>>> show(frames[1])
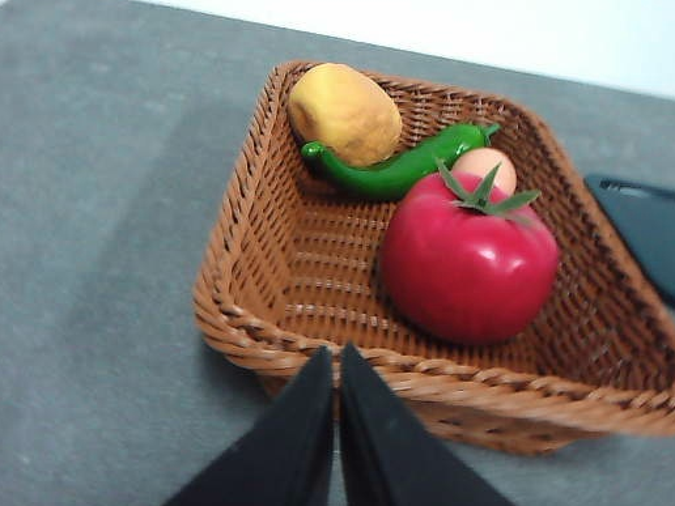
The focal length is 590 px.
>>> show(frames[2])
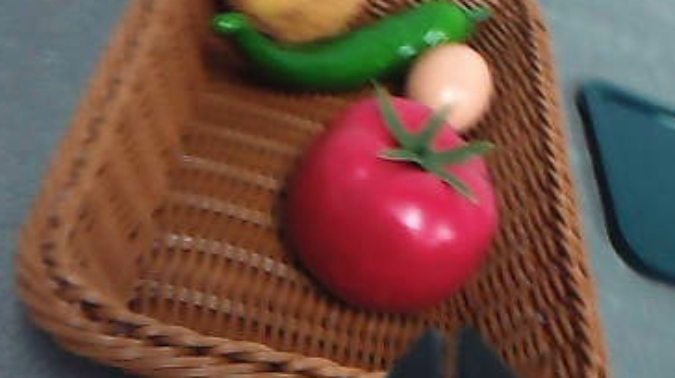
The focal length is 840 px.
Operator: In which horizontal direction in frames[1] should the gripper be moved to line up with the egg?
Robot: right
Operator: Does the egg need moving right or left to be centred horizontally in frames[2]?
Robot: left
